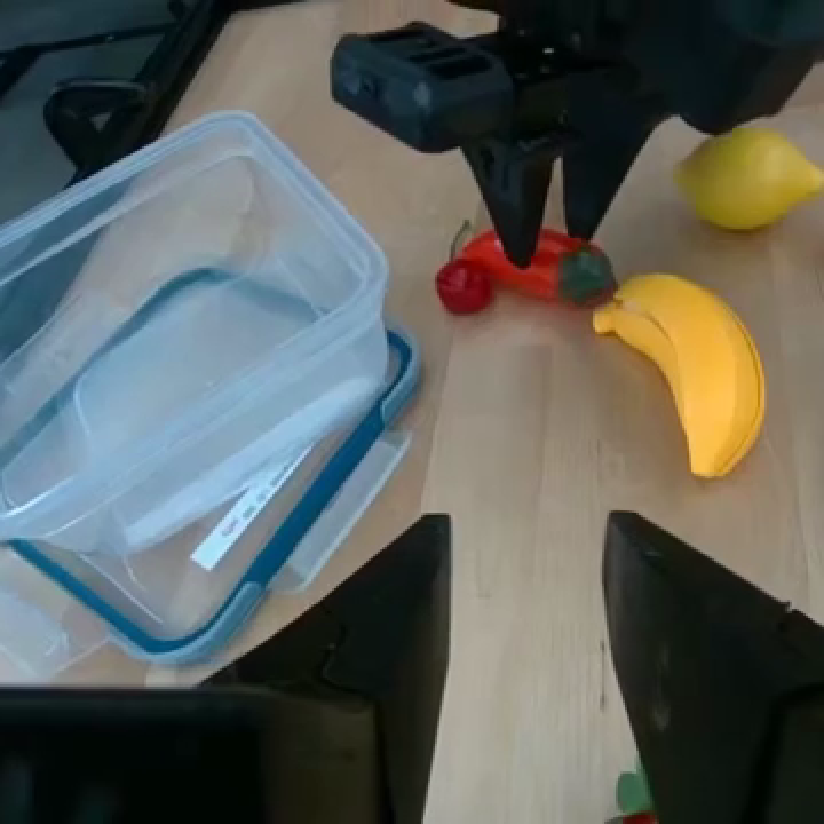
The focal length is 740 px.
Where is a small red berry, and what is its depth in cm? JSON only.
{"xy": [463, 284], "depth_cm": 33.8}
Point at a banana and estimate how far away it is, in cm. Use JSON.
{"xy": [699, 365], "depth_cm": 27.0}
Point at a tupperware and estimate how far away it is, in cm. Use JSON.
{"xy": [161, 376], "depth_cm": 35.7}
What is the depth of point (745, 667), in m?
0.063
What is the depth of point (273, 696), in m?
0.039
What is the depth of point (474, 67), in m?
0.217
